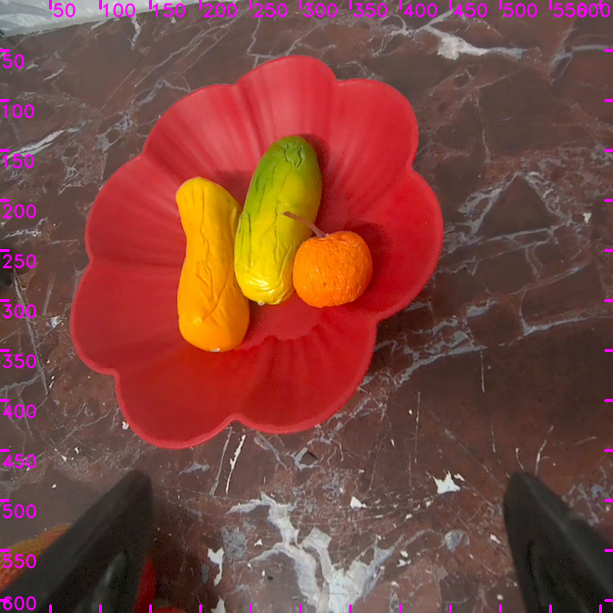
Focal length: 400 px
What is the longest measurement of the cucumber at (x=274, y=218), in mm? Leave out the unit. 113
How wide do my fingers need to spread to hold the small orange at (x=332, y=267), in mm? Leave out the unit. 49
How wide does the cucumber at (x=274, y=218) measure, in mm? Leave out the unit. 45
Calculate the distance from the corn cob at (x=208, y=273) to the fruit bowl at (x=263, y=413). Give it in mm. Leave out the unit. 93
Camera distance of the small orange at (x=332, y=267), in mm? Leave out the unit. 228
